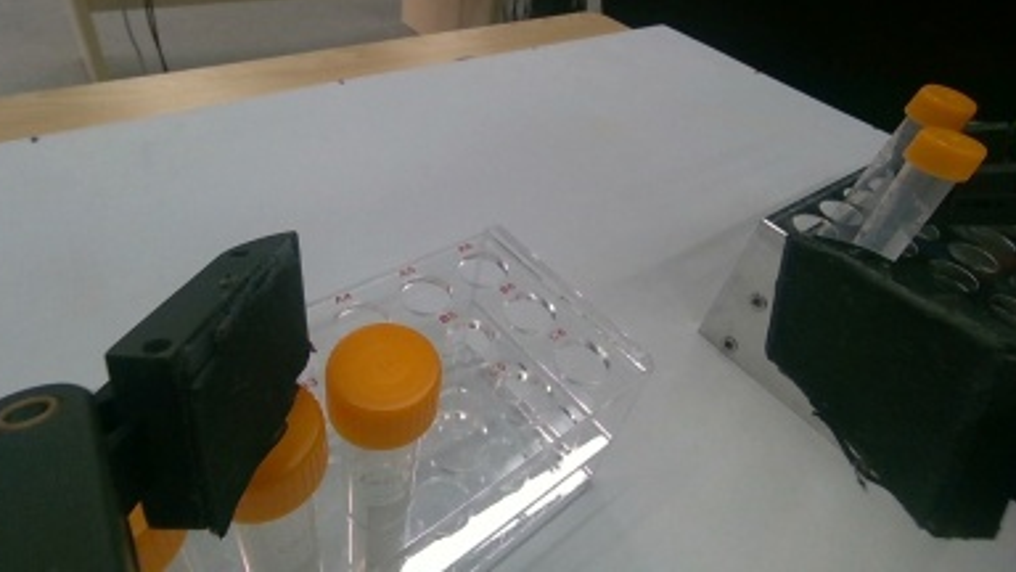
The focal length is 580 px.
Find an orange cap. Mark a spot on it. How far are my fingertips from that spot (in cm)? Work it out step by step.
Where the fingertips would meet: at (529, 264), depth ≈ 11.2 cm
Orange cap: at (382, 364), depth ≈ 10.3 cm
Ahead = object depth − fingertip depth = 10.3 − 11.2 = -0.9 cm
Right of the fingertips ≈ -2.7 cm
Down from the fingertips ≈ 1.8 cm
Total distance = √(ahead² + right² + down²) = √((-0.9)² + (-2.7)² + 1.8²) = 3.4 cm
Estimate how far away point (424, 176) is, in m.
0.362
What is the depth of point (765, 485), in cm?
23.1
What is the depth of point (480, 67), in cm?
49.2
